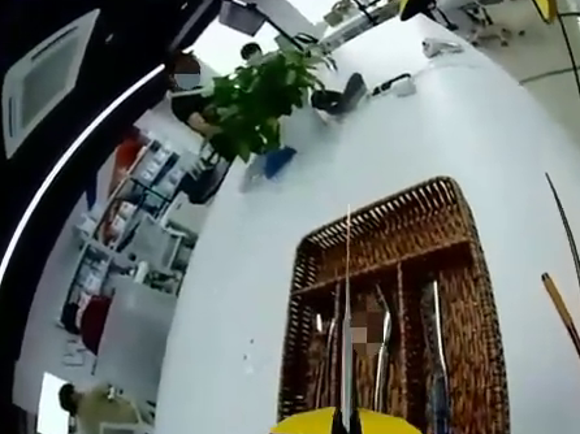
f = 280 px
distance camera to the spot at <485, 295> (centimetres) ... 18.3
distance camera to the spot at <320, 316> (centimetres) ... 35.9
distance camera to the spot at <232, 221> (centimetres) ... 90.5
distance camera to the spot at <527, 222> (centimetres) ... 22.4
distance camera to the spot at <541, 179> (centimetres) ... 23.2
